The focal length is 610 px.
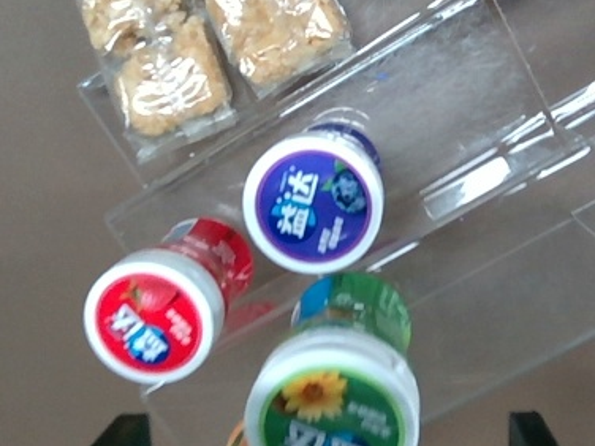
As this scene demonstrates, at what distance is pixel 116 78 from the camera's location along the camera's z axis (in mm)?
365

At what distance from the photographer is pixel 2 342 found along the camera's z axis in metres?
0.48

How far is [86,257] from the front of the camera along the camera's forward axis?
0.45 m

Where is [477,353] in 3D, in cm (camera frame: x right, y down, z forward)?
(12.3, 9.0, 40.9)

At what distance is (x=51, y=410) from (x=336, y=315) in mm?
351

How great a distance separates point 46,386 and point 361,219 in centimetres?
34.3

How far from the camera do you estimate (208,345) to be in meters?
0.26

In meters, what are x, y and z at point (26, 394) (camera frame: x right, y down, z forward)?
(-0.201, 0.128, 0.484)

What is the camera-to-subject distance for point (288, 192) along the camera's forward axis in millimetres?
239

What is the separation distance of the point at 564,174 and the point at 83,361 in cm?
36.5

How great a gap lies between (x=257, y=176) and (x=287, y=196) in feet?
0.05

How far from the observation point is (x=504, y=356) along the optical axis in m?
0.41

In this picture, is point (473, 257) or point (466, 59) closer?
point (466, 59)

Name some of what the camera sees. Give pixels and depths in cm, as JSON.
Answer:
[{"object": "green gum", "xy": [333, 416], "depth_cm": 18.9}]

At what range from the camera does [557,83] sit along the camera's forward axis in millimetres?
366

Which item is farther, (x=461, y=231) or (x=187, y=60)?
(x=461, y=231)

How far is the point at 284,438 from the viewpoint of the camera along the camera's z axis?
0.19 meters

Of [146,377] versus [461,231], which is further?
[461,231]
